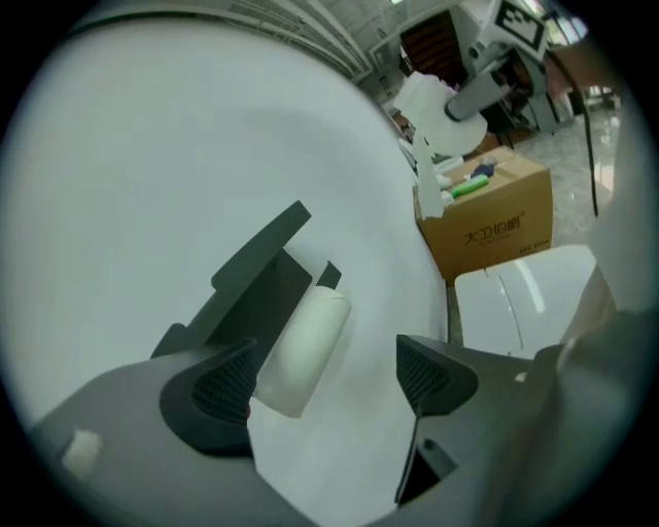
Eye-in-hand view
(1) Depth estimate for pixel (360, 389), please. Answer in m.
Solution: The camera is 0.237 metres from pixel (360, 389).
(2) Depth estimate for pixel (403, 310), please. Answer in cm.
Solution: Somewhere near 41.5 centimetres.
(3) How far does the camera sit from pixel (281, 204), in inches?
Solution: 9.2 inches.
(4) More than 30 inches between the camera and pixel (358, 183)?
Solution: no
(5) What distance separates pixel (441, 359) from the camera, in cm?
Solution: Close to 4.8 centimetres.
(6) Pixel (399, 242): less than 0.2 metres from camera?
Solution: no
